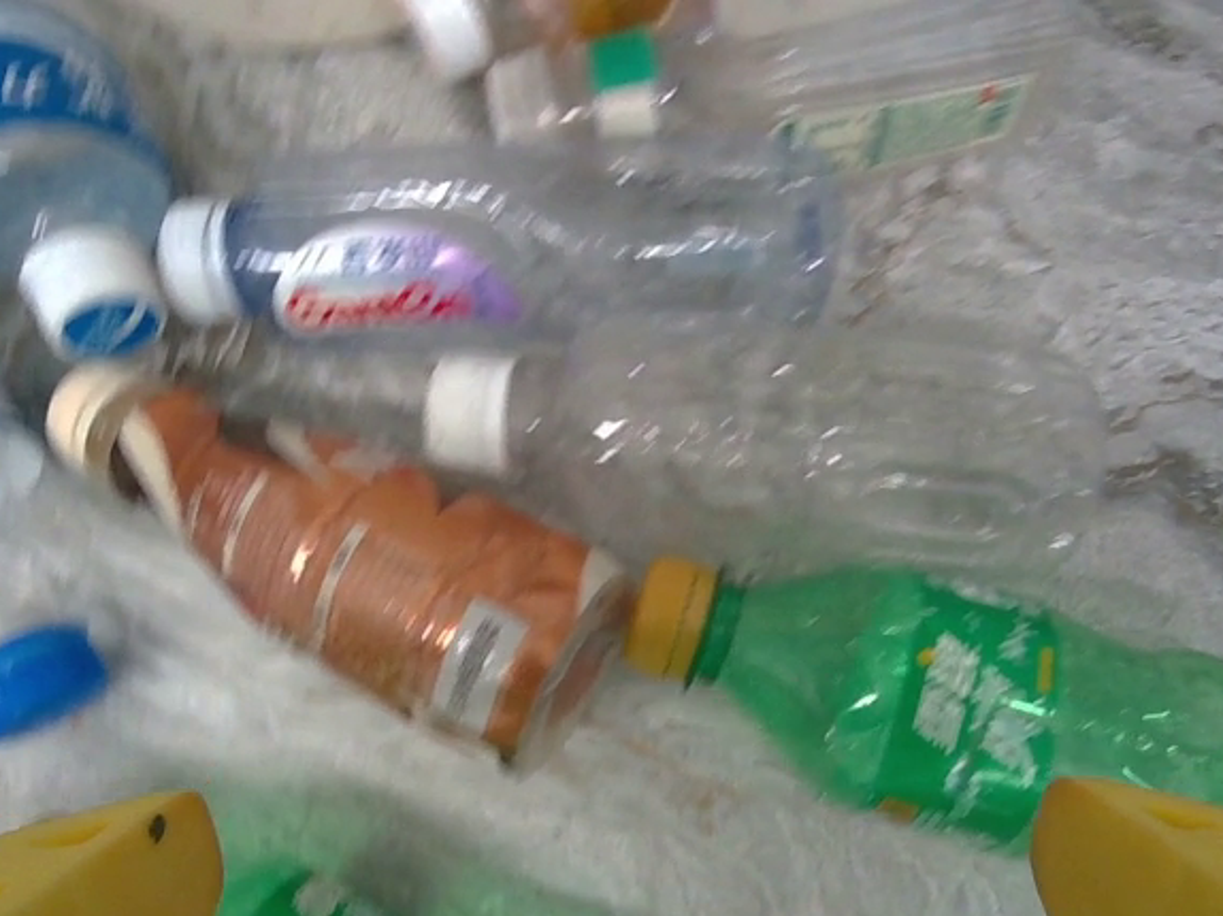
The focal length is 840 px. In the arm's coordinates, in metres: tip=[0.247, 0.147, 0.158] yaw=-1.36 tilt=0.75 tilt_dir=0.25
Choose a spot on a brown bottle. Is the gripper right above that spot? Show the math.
Brown bottle: at (382, 586)
Going straight down, the gripper lands at: (646, 796)
Offset right in the image ≈ -0.055 m
Offset up in the image ≈ 0.045 m
Image right, in the arm's axes = (cos(yaw), sin(yaw)) = (cos(-1.36), sin(-1.36)) = (0.209, -0.978)
Image up, in the arm's axes = (-sin(yaw), cos(yaw)) = (0.978, 0.209)
Move = offset right * image right + offset up * image up = -0.055 * (0.209, -0.978) + 0.045 * (0.978, 0.209) = (0.033, 0.063) m
New position = tip + move = (0.247, 0.147) + (0.033, 0.063) = (0.280, 0.210) m
Length of the move = sqrt(0.033^2 + 0.063^2) = 0.071 m
Lined up (within 0.02 m)? 0.071 >= 0.02, so no
